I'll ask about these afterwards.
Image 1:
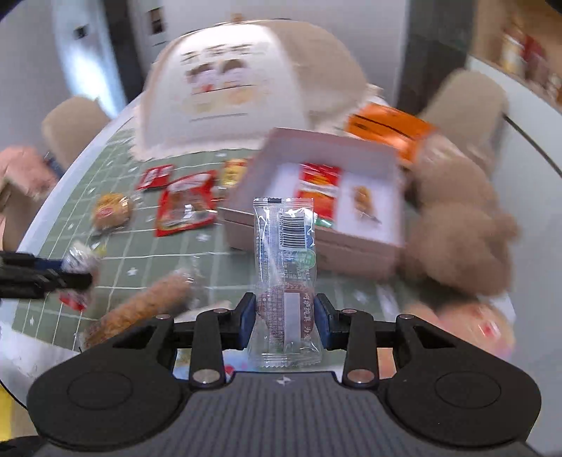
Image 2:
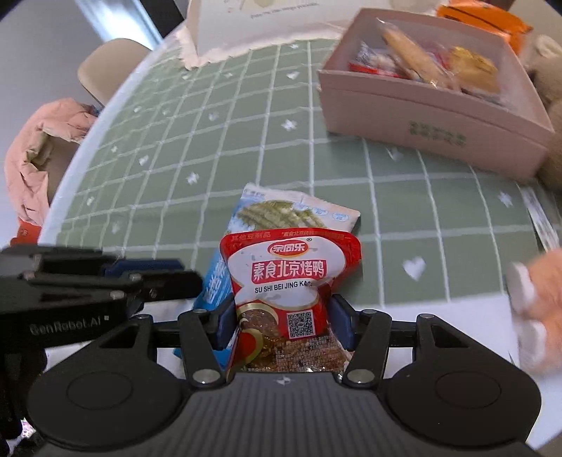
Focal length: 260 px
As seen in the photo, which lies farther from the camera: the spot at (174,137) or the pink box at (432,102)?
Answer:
The spot at (174,137), I'd say.
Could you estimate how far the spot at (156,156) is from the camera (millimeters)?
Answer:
The camera is 293 millimeters from the spot at (156,156).
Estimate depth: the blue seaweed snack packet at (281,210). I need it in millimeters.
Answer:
It's roughly 174 millimeters from the lens.
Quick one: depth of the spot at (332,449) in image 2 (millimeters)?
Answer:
Approximately 35 millimeters.
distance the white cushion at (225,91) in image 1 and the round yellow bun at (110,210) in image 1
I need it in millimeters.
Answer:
317 millimeters or so.
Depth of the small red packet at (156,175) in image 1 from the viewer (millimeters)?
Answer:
That's 441 millimeters.
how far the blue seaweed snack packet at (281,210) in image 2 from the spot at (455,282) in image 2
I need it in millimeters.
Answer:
131 millimeters or so.
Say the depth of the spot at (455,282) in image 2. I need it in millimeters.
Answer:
I'd say 150 millimeters.
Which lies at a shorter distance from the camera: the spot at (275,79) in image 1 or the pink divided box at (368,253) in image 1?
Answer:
It looks like the pink divided box at (368,253) in image 1 is nearer.
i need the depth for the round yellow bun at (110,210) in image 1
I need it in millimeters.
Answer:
The depth is 347 millimeters.
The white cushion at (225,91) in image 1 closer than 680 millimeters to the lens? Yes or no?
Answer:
yes
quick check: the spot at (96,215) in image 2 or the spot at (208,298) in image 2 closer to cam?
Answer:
The spot at (208,298) in image 2 is closest.
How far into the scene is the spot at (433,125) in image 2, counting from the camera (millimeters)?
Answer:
Close to 167 millimeters.
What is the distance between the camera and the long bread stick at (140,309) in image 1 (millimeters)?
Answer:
246 millimeters from the camera.
